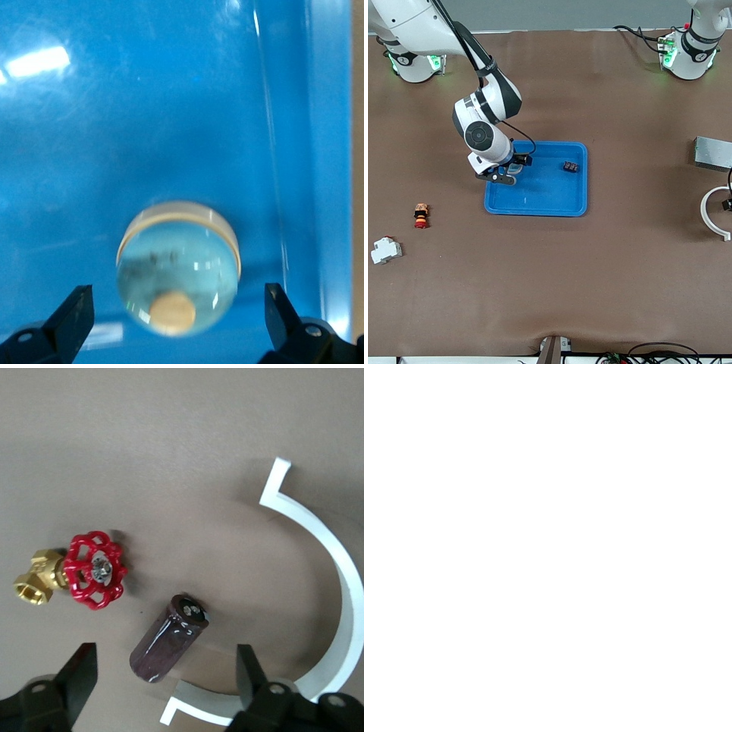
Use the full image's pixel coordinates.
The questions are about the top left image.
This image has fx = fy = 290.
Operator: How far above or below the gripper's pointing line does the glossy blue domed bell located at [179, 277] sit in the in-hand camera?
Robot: Up by 2.4 centimeters
